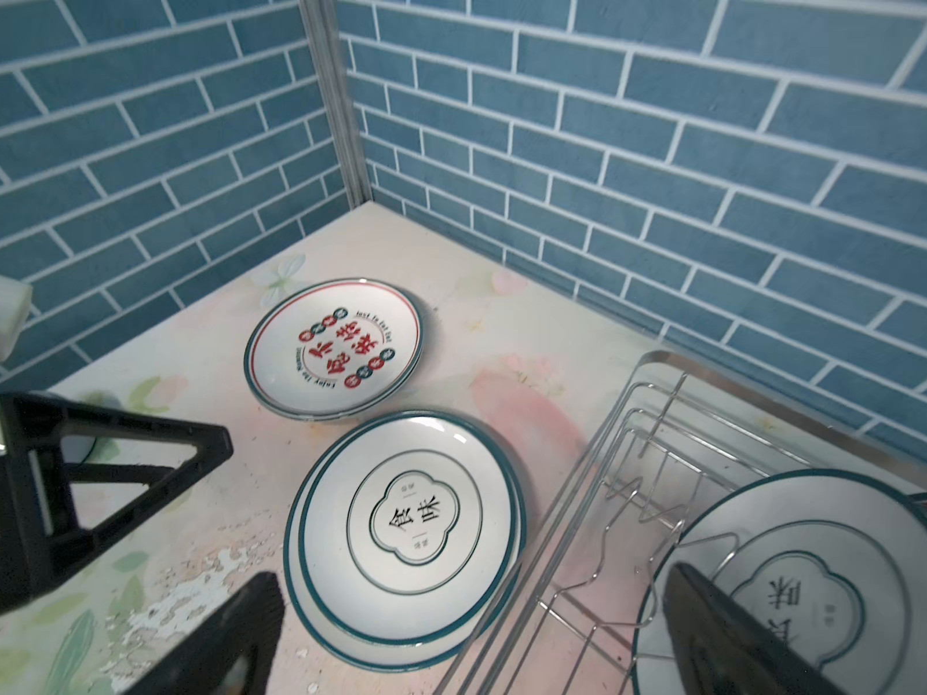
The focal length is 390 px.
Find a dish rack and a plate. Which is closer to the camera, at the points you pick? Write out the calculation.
Dish rack: pixel (556, 650), depth ≈ 29.3 cm
Plate: pixel (332, 351), depth ≈ 46.3 cm
Depths: 29.3 < 46.3
Closer: dish rack
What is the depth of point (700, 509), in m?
0.354
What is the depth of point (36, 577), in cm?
12.5
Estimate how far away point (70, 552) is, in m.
0.135
